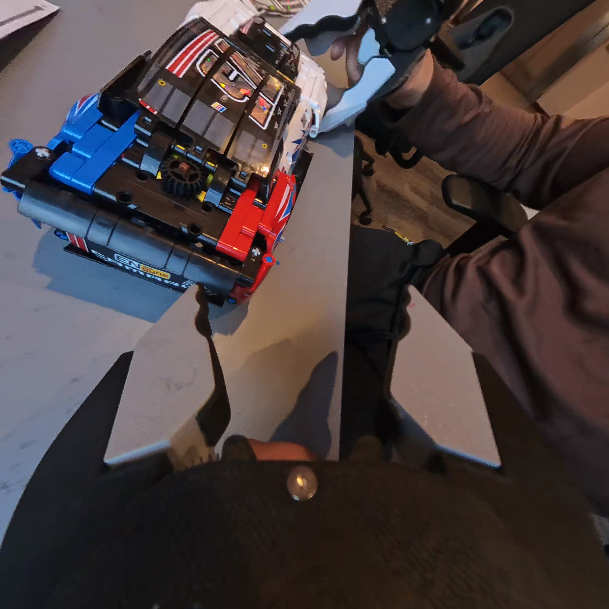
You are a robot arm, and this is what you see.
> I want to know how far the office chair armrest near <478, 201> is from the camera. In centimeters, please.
43.6
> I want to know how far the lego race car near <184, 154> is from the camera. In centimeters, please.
13.5
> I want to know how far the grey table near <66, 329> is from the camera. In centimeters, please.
13.5
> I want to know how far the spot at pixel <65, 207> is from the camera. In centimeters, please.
11.2
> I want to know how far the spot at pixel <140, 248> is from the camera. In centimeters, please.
12.3
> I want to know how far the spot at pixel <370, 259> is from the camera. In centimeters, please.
39.9
